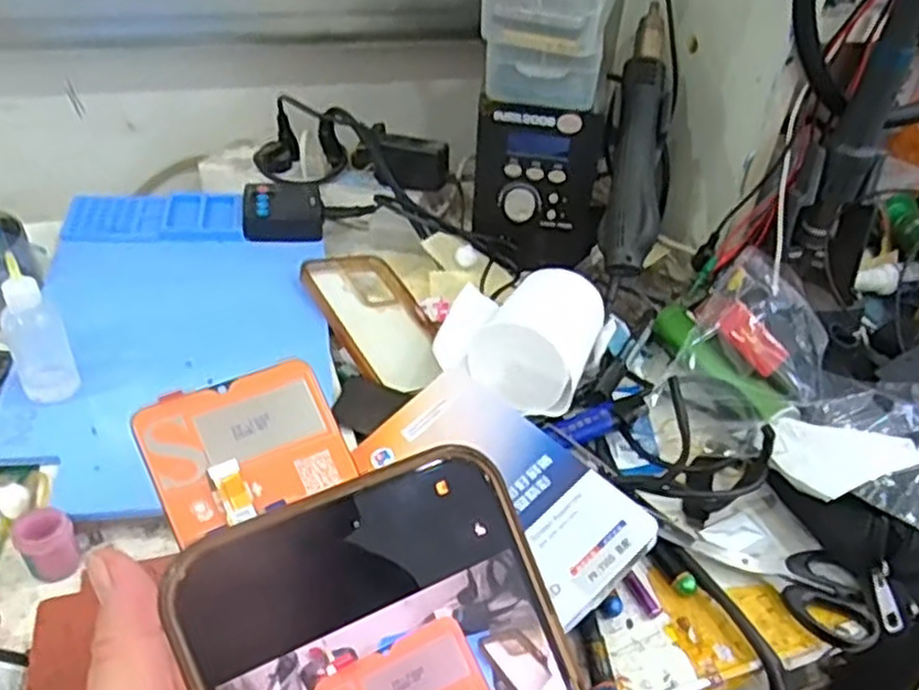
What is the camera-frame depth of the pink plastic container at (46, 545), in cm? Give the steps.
Edges: (31, 511), (65, 579)
Real size across the view ~ 4.5 cm
Apparent size = sqrt((65 - 31)**2 + (579 - 511)**2) = 76 px
Focal length ~ 780 px
Depth = focal length * real size / apparent size = 780 * 4.5 / 76 = 46.2 cm
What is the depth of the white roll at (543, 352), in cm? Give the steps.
Edges: (589, 281), (500, 398)
Real size across the view ~ 11.2 cm
Apparent size = sqrt((589 - 500)**2 + (398 - 281)**2) = 147 px
Depth = focal length * real size / apparent size = 780 * 11.2 / 147 = 59.4 cm
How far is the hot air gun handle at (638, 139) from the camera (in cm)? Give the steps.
Edges: (658, 4), (619, 277)
Real size across the view ~ 23.6 cm
Apparent size = sqrt((658 - 619)**2 + (277 - 4)**2) = 276 px
Depth = focal length * real size / apparent size = 780 * 23.6 / 276 = 66.7 cm
